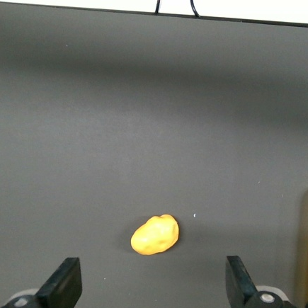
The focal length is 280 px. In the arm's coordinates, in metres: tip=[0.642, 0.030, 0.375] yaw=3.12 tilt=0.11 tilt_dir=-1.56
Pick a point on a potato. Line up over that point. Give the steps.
Potato: pixel (154, 235)
Spot straight below the gripper: (167, 208)
Gap right in the picture ~ -0.023 m
Gap up in the picture ~ -0.044 m
Picture right, in the arm's axes = (cos(yaw), sin(yaw)) = (cos(3.12), sin(3.12)) = (-1.000, 0.022)
Picture up, in the arm's axes = (-sin(yaw), cos(yaw)) = (-0.022, -1.000)
Move = gap right * picture right + gap up * picture up = -0.023 * (-1.000, 0.022) + (-0.044) * (-0.022, -1.000) = (0.024, 0.043) m
Target = tip + move = (0.642, 0.030) + (0.024, 0.043) = (0.666, 0.073) m
Distance to move = sqrt(0.024**2 + 0.043**2) = 0.049 m
Lined up before the move (within 0.02 m)? 0.049 >= 0.02, so no
